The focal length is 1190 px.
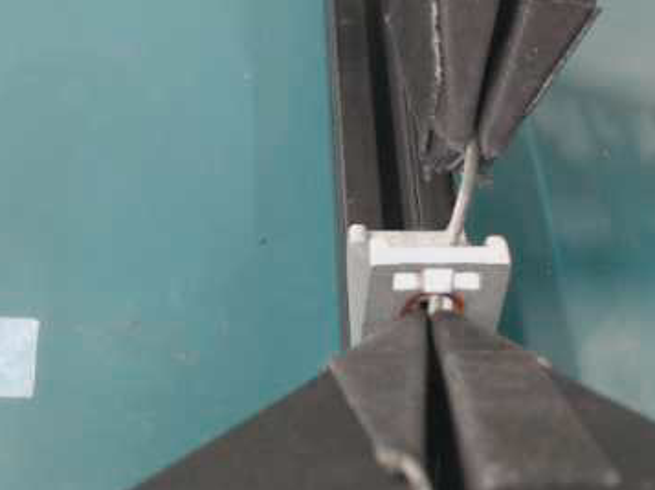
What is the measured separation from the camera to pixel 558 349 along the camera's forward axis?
0.750 feet

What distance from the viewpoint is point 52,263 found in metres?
0.233

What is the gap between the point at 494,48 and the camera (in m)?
0.149

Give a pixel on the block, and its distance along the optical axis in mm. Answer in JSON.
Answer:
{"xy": [430, 274], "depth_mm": 171}

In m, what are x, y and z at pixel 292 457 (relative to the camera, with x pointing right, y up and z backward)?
(-0.003, -0.017, -0.093)

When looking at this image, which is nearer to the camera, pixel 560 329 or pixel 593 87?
pixel 560 329

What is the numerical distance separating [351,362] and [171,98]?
153mm

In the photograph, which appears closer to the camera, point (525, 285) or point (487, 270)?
point (487, 270)

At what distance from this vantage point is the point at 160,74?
0.890 ft

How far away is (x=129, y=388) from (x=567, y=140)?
0.378ft

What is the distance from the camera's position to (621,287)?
0.240 m

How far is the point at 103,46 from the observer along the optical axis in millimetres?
276

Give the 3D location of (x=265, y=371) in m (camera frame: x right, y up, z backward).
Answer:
(-0.011, -0.023, -0.219)

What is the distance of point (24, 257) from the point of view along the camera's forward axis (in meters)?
0.234

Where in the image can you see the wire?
(465,189)

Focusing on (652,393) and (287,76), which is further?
(287,76)

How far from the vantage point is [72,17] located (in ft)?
0.926

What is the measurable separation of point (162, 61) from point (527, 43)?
14.4 cm

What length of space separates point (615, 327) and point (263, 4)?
118 millimetres
